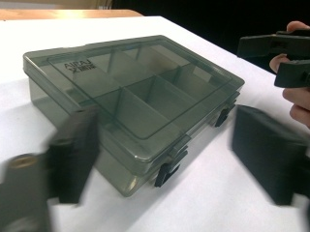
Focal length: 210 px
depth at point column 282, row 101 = 37.2 centimetres.
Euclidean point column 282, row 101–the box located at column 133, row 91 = 30.4 centimetres.
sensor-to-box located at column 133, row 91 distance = 18.5 centimetres.
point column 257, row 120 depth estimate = 8.4 centimetres.
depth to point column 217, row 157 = 21.1 centimetres.
